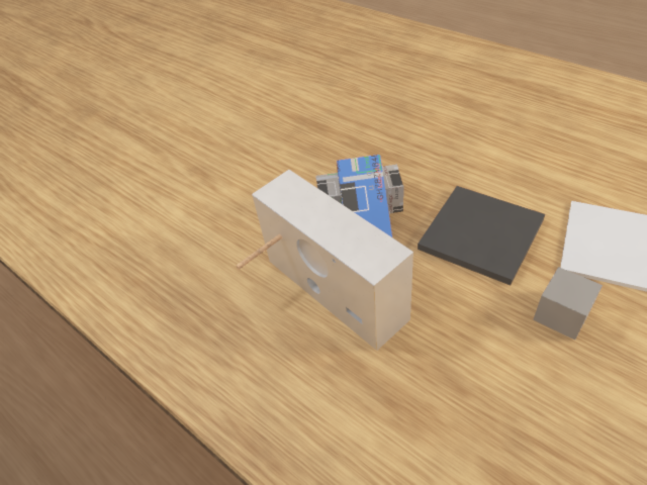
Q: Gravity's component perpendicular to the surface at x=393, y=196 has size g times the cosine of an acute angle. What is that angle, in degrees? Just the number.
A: 90
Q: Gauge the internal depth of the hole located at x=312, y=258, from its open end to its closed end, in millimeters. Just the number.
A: 3
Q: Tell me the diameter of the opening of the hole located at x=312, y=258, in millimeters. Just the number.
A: 42
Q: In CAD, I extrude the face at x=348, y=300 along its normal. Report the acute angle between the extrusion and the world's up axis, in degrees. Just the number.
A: 90
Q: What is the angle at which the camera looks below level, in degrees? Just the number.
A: 48
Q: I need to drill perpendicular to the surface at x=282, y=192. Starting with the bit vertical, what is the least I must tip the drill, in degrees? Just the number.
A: 0
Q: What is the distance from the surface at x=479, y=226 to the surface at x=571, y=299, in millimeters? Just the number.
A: 134
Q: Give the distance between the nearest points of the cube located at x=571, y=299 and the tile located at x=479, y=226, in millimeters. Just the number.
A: 34
